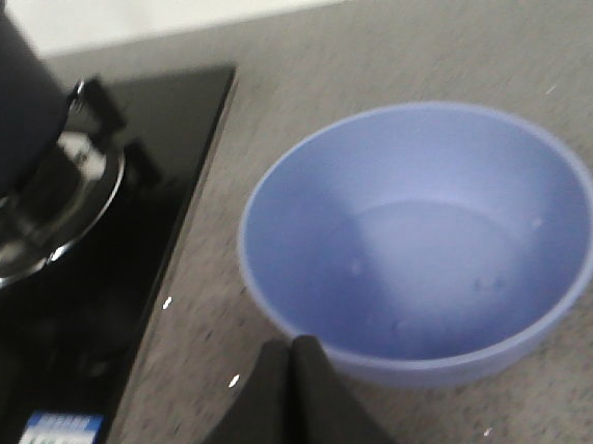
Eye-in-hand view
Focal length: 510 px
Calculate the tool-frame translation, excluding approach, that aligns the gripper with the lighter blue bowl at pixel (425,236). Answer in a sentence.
It's 7.4 cm to the right and 2.6 cm down.
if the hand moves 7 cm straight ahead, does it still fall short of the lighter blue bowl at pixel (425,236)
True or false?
true
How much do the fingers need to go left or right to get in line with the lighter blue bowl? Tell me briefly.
7.4 cm to the right, more or less.
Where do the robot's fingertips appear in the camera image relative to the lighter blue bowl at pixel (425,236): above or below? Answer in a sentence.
The robot's fingertips appear below the lighter blue bowl at pixel (425,236) in the camera image.
